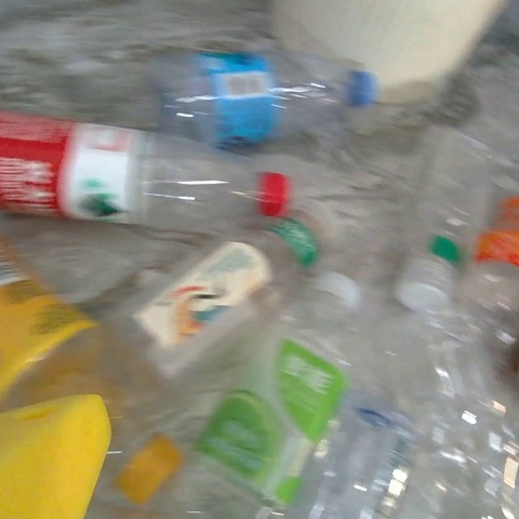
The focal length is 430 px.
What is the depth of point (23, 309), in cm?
20.4
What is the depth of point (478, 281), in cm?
34.0
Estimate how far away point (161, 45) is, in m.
0.408
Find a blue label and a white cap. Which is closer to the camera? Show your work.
Blue label: at (240, 76), depth: about 31.5 cm
White cap: at (340, 285), depth: about 27.7 cm
Compare the depths: 27.7 < 31.5
Answer: white cap
